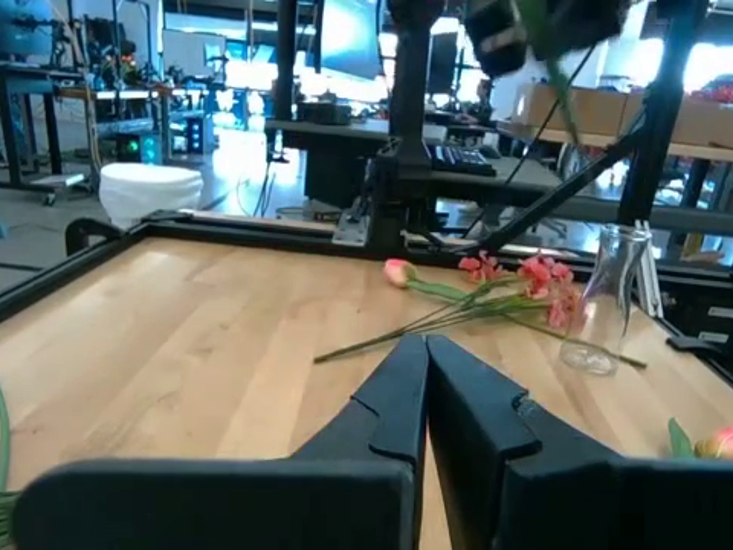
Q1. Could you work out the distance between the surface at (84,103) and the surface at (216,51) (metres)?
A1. Close to 1.32 m.

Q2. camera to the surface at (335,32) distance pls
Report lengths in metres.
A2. I'd say 1.29 m.

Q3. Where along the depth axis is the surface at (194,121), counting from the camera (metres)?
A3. About 4.74 m.

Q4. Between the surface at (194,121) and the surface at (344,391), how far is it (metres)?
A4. Around 4.86 m.

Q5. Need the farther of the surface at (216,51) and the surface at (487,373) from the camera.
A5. The surface at (216,51) sits farther back.

